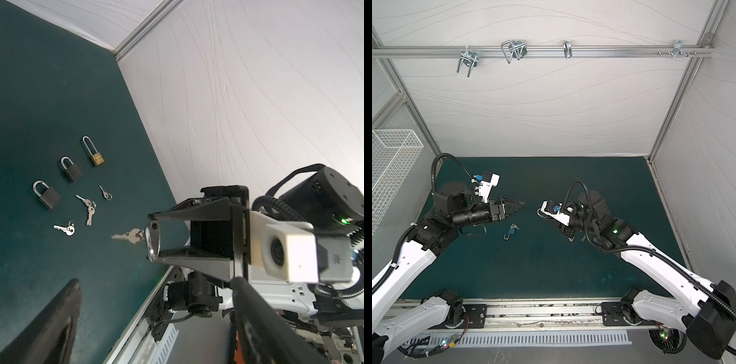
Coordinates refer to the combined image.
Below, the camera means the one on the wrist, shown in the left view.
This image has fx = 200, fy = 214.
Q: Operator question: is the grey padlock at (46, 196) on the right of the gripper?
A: No
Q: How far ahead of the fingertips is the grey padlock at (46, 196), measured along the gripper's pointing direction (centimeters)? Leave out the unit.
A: 25.4
